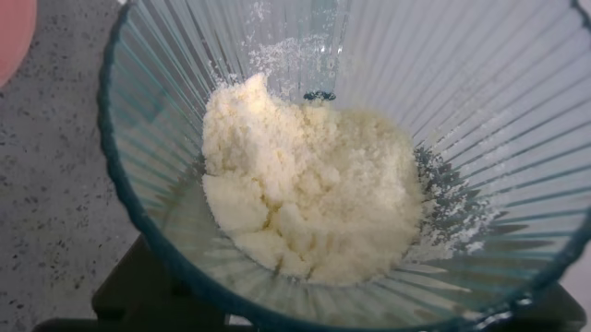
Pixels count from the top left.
<question>Say how far point (80, 46) is from point (15, 136). (in centimeters) Tell me briefly.</question>
<answer>Looks like 7.4 cm.</answer>
<question>Nearer to camera: point (15, 136), or point (80, 46)? Answer in a sentence.</question>
<answer>Point (15, 136) is nearer the lens.</answer>
<question>Does point (29, 204) lie beyond 40 cm of the camera?</question>
<answer>no</answer>
<question>checking depth order, point (23, 253) or point (88, 59) nearer the camera? Tell me briefly.</question>
<answer>Looks like point (23, 253).</answer>
<question>Are the camera and point (59, 115) separated by more than 44 cm?</question>
<answer>no</answer>
